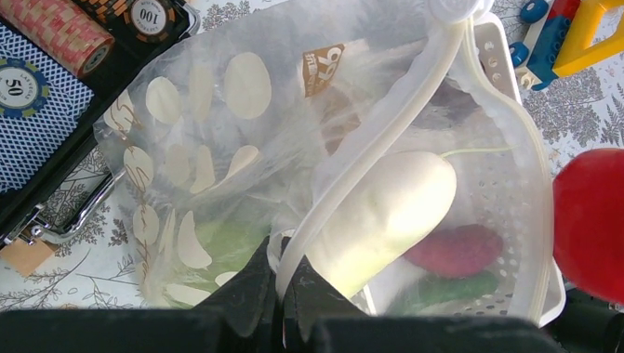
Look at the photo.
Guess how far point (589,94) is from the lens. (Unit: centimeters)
Point (589,94) sits about 55.0 cm away.
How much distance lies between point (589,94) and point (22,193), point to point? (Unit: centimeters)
I'd say 64.2 cm.
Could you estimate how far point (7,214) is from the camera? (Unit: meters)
Point (7,214) sits about 0.246 m away.
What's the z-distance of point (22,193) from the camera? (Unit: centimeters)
Looks like 25.3 cm.
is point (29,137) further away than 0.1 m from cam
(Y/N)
Y
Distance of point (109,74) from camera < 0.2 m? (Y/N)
N
